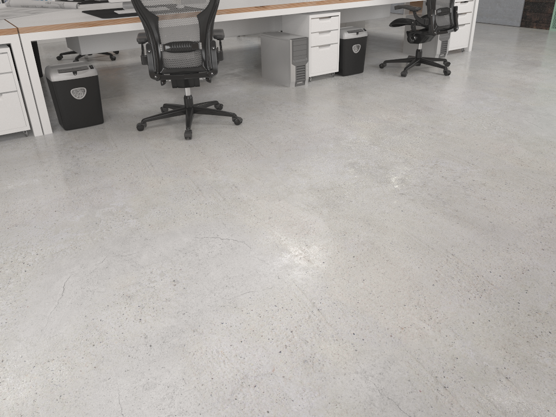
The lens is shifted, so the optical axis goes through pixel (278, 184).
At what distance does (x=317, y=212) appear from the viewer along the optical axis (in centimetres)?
244

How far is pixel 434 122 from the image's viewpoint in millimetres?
3650

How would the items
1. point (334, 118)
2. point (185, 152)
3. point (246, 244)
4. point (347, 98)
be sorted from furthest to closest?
point (347, 98), point (334, 118), point (185, 152), point (246, 244)

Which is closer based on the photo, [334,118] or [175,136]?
[175,136]

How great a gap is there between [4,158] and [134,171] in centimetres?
96

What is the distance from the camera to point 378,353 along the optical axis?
1.58 metres

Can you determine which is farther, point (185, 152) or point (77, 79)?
point (77, 79)

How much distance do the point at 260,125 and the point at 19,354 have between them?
2424 millimetres

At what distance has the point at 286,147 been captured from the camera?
3.25 meters

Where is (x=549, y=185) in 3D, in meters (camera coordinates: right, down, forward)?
(1.49, 0.01, 2.65)

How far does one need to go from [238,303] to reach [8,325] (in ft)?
2.72

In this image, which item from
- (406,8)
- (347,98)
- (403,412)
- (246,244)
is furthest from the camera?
(406,8)

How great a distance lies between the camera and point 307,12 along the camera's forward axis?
4535mm

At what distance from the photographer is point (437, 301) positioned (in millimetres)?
1804

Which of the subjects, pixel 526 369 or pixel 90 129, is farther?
pixel 90 129

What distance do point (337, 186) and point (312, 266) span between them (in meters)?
0.78

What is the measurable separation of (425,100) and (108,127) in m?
2.66

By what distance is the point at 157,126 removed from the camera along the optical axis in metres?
3.72

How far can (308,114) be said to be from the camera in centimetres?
390

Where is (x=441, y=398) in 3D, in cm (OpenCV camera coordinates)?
(48, 63, 141)

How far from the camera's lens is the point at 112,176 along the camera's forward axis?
9.50 ft

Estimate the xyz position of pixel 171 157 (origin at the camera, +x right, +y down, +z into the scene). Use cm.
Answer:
(-69, -17, 314)

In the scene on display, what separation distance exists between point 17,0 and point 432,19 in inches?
158
